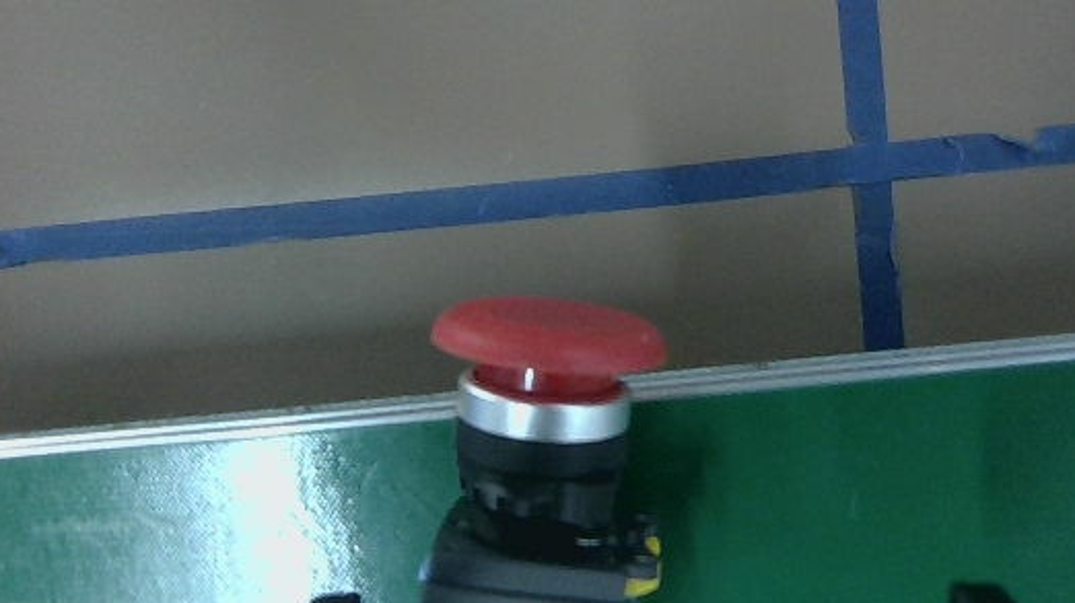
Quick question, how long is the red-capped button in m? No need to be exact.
0.04

